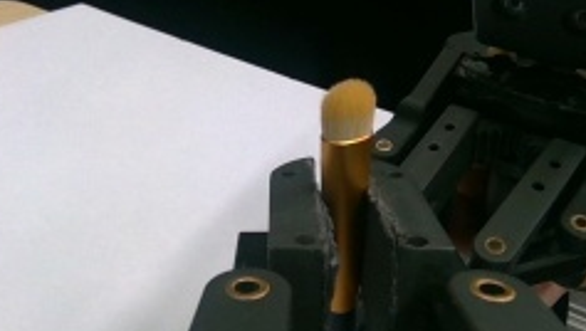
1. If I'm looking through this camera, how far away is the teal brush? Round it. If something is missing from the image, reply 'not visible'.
not visible
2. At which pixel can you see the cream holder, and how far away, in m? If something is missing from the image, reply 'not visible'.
not visible
